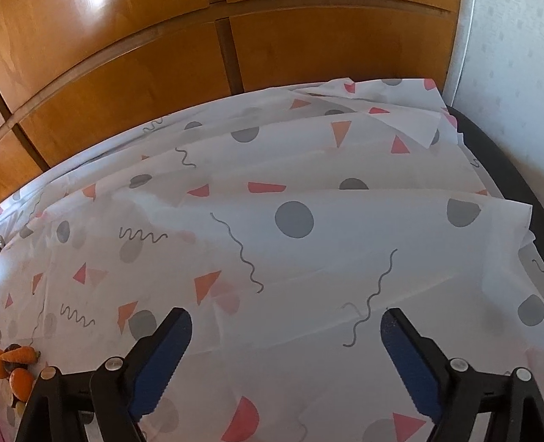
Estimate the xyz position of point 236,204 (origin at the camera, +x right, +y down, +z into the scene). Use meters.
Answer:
(-0.030, -0.014, 0.220)

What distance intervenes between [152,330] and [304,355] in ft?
0.418

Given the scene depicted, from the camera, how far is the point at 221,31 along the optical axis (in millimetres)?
272

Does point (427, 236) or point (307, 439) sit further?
point (427, 236)

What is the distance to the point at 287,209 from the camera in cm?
20.4

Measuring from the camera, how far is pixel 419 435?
11.4 centimetres

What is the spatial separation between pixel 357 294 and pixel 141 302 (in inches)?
7.37

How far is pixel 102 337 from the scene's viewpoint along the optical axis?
0.624 feet

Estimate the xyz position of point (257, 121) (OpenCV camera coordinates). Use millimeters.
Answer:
(-20, -132, 328)

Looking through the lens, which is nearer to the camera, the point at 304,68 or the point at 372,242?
the point at 372,242

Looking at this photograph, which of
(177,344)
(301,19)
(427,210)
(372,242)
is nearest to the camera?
(177,344)

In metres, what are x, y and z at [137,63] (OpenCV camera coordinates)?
(-0.187, -0.218, 0.275)

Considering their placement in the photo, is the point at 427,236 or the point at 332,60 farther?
the point at 332,60

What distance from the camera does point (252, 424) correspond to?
0.140 meters

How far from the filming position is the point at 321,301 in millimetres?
187

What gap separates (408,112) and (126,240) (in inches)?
14.15

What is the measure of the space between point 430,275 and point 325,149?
0.168m

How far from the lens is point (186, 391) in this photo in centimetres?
15.9

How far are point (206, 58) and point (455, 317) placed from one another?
40.5 centimetres

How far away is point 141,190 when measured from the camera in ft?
0.871

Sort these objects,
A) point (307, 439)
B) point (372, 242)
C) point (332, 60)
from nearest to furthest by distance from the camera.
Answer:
point (307, 439)
point (372, 242)
point (332, 60)

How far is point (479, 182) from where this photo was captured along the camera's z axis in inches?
9.40

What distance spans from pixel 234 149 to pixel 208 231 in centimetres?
9.5
